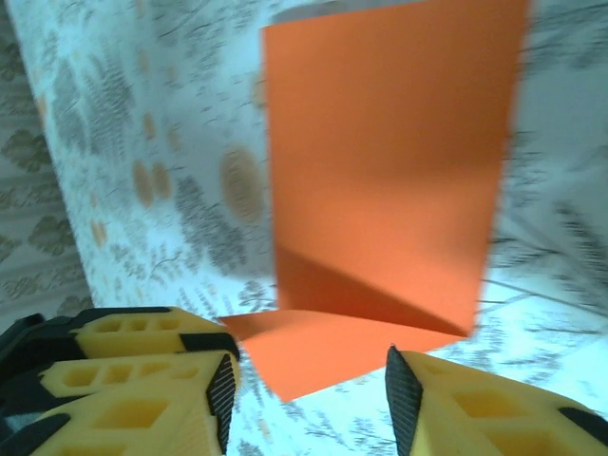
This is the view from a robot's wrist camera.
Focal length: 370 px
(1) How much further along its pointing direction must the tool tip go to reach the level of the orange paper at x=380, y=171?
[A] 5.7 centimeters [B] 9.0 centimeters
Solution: [A] 5.7 centimeters
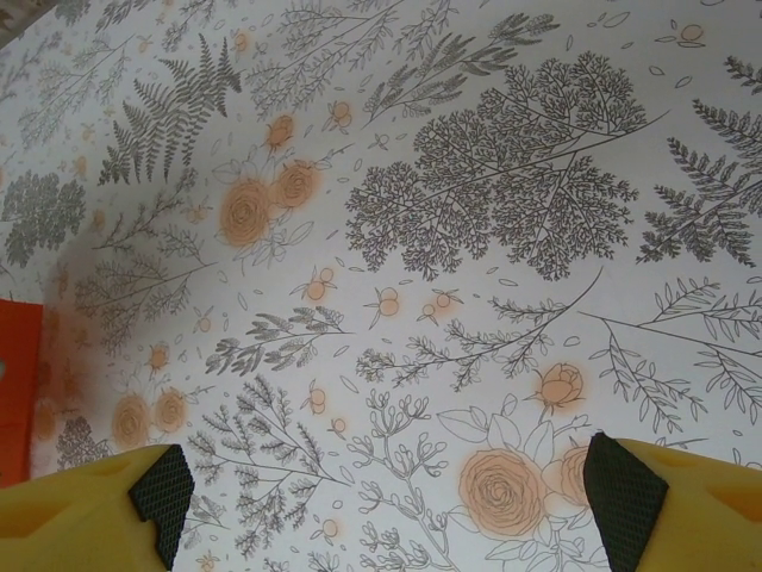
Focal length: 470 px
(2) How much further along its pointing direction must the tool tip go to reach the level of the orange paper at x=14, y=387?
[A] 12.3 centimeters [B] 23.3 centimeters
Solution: [B] 23.3 centimeters
